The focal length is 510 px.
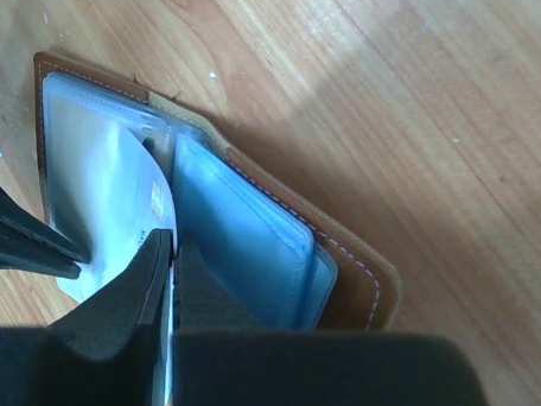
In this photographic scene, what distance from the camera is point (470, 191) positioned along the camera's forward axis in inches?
4.52

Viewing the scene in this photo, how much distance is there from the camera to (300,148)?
0.135 m

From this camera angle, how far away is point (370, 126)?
0.122m

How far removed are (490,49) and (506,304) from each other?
0.054m

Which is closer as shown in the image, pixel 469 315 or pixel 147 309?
pixel 147 309

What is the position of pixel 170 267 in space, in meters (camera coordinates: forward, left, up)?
(0.114, 0.023, -0.015)

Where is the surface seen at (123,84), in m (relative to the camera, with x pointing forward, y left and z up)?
(0.163, 0.049, 0.039)

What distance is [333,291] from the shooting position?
13.8cm

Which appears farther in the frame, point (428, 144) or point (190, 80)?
point (190, 80)

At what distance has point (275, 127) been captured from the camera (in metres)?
0.137

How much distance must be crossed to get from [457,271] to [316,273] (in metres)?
0.032

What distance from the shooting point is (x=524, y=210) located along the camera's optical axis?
0.110m

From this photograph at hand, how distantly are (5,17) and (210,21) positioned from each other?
0.111m

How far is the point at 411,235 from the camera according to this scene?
12.6cm

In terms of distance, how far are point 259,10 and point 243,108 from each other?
0.027 m

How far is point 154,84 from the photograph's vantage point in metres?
0.156

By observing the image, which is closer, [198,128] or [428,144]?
[428,144]

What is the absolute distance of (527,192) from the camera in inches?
4.28

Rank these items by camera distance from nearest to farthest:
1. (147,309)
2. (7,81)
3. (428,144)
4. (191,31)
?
(147,309)
(428,144)
(191,31)
(7,81)

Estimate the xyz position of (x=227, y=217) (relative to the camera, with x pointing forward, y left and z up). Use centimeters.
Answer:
(14.2, 1.2, -0.4)

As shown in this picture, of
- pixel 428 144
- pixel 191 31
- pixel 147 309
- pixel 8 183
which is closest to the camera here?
pixel 147 309

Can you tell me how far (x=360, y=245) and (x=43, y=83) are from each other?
0.130 metres

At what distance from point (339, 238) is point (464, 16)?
5.8 centimetres
